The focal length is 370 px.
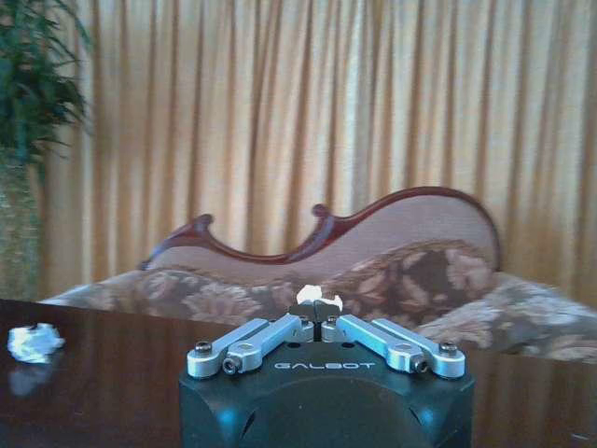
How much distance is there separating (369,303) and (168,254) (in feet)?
3.270

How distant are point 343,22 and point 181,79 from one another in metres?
1.059

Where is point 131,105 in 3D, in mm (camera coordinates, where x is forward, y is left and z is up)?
(2368, 1065, 784)

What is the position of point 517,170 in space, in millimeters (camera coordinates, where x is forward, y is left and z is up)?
(2079, -1279, 319)

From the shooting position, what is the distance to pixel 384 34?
7.037ft

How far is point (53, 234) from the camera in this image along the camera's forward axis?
2.520 meters

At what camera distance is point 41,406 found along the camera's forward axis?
0.332m

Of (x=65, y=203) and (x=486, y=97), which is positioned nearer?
(x=486, y=97)

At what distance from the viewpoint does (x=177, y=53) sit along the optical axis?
2303 millimetres

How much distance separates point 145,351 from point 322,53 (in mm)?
2129

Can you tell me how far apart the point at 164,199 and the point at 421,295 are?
1.736 metres

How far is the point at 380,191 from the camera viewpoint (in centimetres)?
221.1

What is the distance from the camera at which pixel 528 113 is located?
6.757ft

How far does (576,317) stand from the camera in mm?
979

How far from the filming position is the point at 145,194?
94.89 inches

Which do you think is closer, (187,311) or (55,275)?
(187,311)

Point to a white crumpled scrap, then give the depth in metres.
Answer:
(33,343), 0.415 metres
